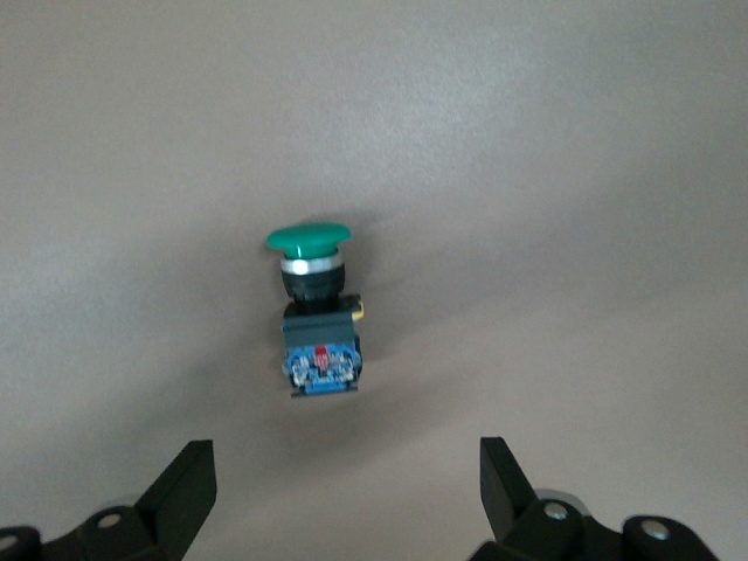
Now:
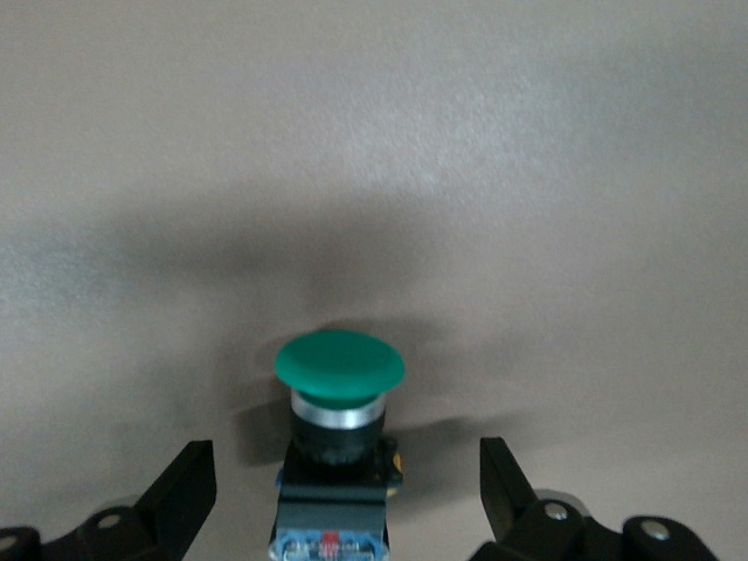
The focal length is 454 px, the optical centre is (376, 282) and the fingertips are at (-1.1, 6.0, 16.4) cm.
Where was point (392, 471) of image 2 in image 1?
[355, 305]
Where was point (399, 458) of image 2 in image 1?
[362, 303]
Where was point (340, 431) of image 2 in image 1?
[314, 275]
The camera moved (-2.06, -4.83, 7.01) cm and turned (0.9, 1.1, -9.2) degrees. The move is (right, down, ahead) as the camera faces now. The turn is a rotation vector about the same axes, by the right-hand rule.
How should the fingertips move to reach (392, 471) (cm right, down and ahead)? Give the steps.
Match in image 1: (355, 305)
Lens distortion: small
Without the rotation = (355, 305) rotated by (-0.9, -1.1, 9.2) degrees = (342, 308)
Disparity in y = 308 - 471 = -163 px
Pixels from centre = 308 - 282 = 26 px
Depth = (focal length * move down - pixels from centre * move ahead) / disparity = (454 * (-4.83) - 26 * 7.01) / (-163) = (-2192.82 - 182.26) / (-163) = -2375.08 / (-163) = 14.6 cm
Right of the camera = (x - centre x) * depth / focal length = (392 - 376) * 14.6 / 454 = 0.5 cm
Down from the camera = (y - centre y) * depth / focal length = (471 - 282) * 14.6 / 454 = 6.1 cm
Offset = (right, down, depth) - fingertips = (0.5, 6.1, 14.6) - (-1.1, 6.0, 16.4) = (1.6, 0.1, -1.8) cm
Between the fingers? yes
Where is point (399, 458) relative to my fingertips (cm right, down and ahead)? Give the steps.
Match in image 1: (362, 303)
Lens distortion: small
Without the rotation = (362, 303) rotated by (-0.9, -1.1, 9.2) degrees = (350, 307)
Disparity in y = 307 - 458 = -151 px
Pixels from centre = 307 - 282 = 25 px
Depth = (focal length * move down - pixels from centre * move ahead) / disparity = (454 * (-4.83) - 25 * 7.01) / (-151) = (-2192.82 - 175.25) / (-151) = -2368.07 / (-151) = 15.7 cm
Right of the camera = (x - centre x) * depth / focal length = (399 - 376) * 15.7 / 454 = 0.8 cm
Down from the camera = (y - centre y) * depth / focal length = (458 - 282) * 15.7 / 454 = 6.1 cm
Offset = (right, down, depth) - fingertips = (0.8, 6.1, 15.7) - (-1.1, 6.0, 16.4) = (1.9, 0.1, -0.7) cm
Between the fingers? yes
